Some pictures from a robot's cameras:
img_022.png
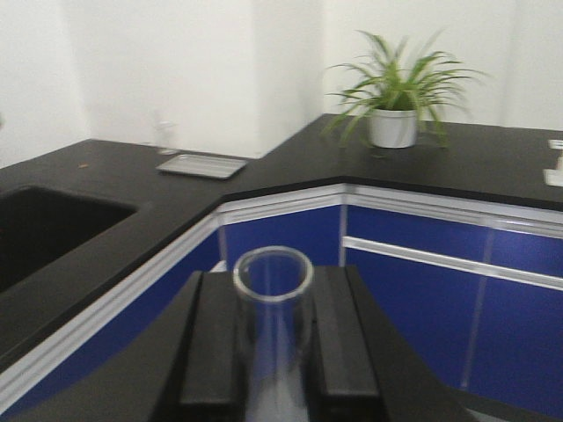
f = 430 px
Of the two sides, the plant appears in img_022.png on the right.
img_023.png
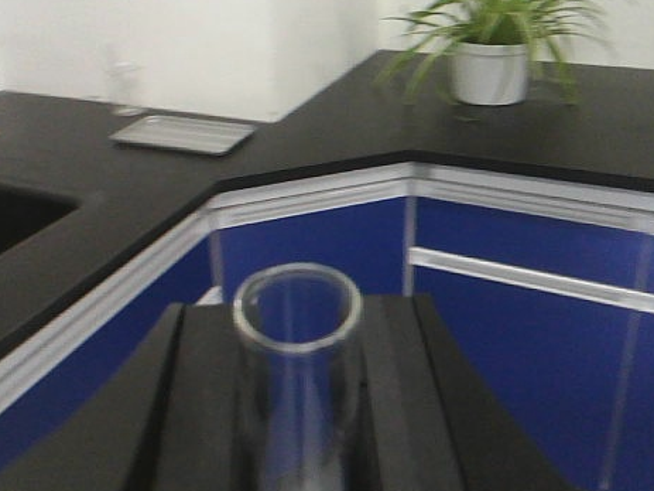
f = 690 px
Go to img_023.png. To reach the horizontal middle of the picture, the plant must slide left.
